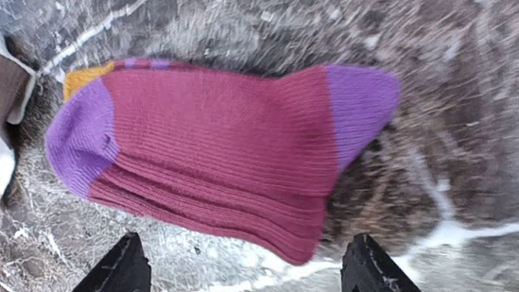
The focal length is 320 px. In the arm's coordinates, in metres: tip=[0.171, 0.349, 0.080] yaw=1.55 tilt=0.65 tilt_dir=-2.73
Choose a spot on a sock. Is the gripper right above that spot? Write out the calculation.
Sock: pixel (217, 153)
Spot straight below the gripper: (287, 210)
Error right in the image ≈ -0.030 m
Error up in the image ≈ 0.022 m
Image right, in the arm's axes = (cos(yaw), sin(yaw)) = (cos(1.55), sin(1.55)) = (0.021, 1.000)
Image up, in the arm's axes = (-sin(yaw), cos(yaw)) = (-1.000, 0.021)
Move = error right × image right + error up × image up = -0.030 × (0.021, 1.000) + 0.022 × (-1.000, 0.021) = (-0.023, -0.030) m
Target = tip + move = (0.171, 0.349) + (-0.023, -0.030) = (0.148, 0.319) m
Length of the move = √((-0.023)² + (-0.030)²) = 0.038 m
Lined up (within 0.02 m)? 0.038 ≥ 0.02, so no
